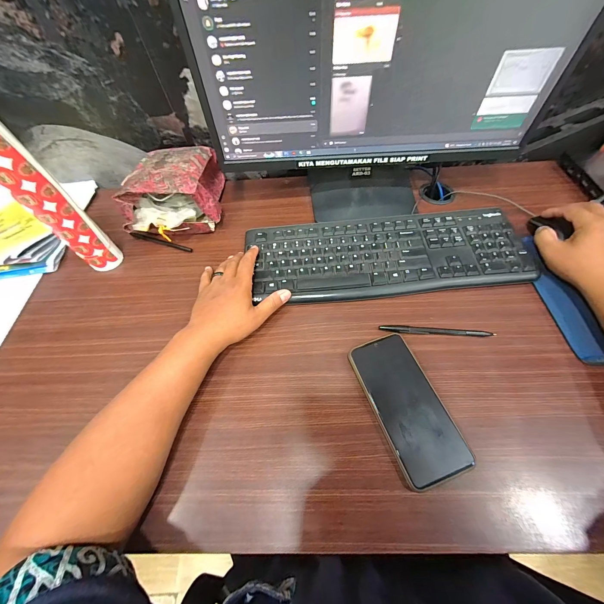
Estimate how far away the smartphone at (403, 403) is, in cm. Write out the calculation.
Opposite edges: (378, 339), (445, 480)
Physical span parallel to the image plane ≈ 18.8 cm
Apparent span = √((445 - 378)² + (480 - 339)²) = 156 px
Focal length ≈ 270 px
Depth = focal length · physical span / apparent span = 270 · 18.8 / 156 = 32.5 cm
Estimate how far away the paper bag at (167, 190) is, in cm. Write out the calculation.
Opposite edges: (114, 193), (222, 193)
Physical span parallel to the image plane ≈ 19.8 cm
Apparent span = 222 - 114 = 108 px
Depth = focal length · physical span / apparent span = 270 · 19.8 / 108 = 49.5 cm
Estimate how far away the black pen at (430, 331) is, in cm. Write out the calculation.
Opposite edges: (378, 328), (494, 333)
Physical span parallel to the image plane ≈ 15.8 cm
Apparent span = √((494 - 378)² + (333 - 328)²) = 116 px
Depth = focal length · physical span / apparent span = 270 · 15.8 / 116 = 36.8 cm
